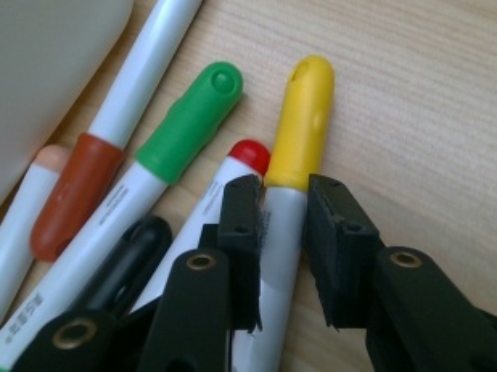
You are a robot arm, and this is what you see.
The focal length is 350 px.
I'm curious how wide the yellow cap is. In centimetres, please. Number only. 1.2
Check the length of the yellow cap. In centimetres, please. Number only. 3.7
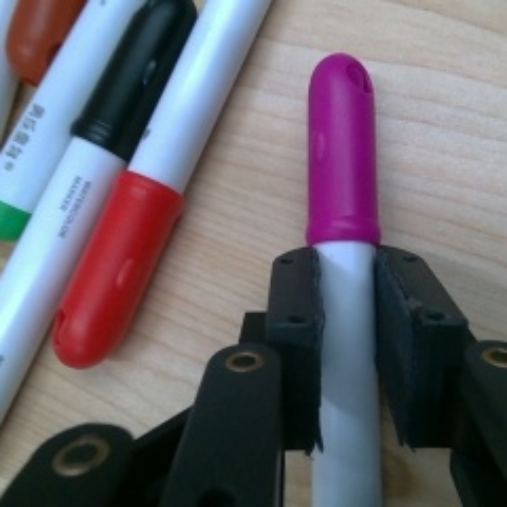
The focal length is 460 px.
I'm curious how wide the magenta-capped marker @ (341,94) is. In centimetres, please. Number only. 1.3
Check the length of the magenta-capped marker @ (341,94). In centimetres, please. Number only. 3.8
